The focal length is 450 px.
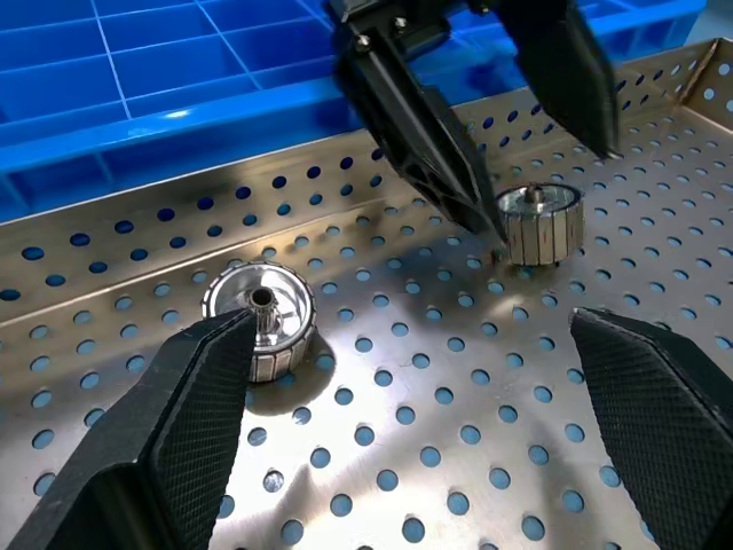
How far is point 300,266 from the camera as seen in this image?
0.190 m

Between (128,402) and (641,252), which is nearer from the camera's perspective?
(128,402)

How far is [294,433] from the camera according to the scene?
0.471 feet

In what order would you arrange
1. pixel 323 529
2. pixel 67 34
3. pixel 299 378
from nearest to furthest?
pixel 323 529 < pixel 299 378 < pixel 67 34

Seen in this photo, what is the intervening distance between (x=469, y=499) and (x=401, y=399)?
0.118 ft

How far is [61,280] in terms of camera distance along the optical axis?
6.57 inches

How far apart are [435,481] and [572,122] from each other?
0.144 meters

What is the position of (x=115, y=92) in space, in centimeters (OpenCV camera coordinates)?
(-12.9, -9.6, 23.5)

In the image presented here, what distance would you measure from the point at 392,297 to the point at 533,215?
0.203 feet

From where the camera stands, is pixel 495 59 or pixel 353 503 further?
pixel 495 59

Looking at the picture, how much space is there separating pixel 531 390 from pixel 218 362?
115 mm

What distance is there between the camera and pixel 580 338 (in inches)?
3.85

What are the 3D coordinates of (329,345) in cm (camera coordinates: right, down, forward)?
(-1.2, 2.5, 16.5)

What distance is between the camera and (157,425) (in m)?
0.060

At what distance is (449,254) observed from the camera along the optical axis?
0.196 meters

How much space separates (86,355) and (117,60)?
0.508 feet

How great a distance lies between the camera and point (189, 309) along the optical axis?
174 millimetres

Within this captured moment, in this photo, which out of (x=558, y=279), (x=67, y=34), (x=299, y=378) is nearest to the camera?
(x=299, y=378)

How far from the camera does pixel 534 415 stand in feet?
0.484

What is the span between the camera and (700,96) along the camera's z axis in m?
0.276

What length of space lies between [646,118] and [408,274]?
200 millimetres

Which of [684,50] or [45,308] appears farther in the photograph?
[684,50]

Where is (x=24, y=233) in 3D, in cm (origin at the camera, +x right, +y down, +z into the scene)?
(-11.2, -1.4, 14.9)
